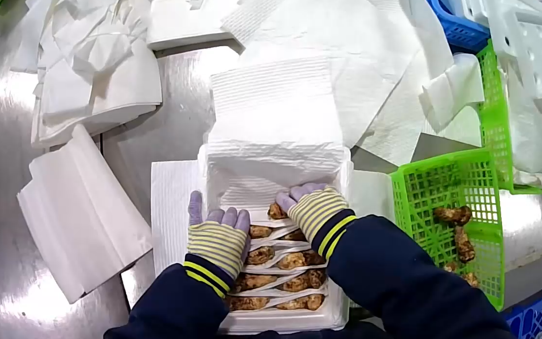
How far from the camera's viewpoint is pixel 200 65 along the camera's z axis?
1.751 feet

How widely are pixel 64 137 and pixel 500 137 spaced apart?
2.947ft

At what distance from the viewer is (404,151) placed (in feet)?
1.799

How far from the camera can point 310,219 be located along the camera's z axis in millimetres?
404

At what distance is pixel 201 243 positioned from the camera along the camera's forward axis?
1.309ft

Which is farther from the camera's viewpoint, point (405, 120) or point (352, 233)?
point (405, 120)

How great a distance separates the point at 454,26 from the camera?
50.9 cm

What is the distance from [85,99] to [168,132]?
17.5cm

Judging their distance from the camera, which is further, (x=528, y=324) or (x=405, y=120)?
(x=528, y=324)

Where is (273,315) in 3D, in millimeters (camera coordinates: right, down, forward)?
(0, 240, 454)

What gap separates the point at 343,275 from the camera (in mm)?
348

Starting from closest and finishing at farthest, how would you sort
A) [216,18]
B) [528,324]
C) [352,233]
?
[352,233]
[216,18]
[528,324]

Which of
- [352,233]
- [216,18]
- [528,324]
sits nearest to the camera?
[352,233]

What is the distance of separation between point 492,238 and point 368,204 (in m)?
0.275

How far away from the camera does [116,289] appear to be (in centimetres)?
50.0

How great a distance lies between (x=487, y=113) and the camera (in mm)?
524

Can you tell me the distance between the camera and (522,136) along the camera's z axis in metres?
0.422

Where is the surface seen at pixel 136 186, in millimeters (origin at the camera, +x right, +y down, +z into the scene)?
(-250, 24, 516)

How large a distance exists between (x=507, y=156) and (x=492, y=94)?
0.473ft

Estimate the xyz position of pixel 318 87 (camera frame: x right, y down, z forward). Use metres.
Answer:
(0.077, -0.142, 0.494)

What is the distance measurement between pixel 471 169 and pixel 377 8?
39.4cm

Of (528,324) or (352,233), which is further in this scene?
(528,324)

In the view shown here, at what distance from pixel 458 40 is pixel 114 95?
2.387ft
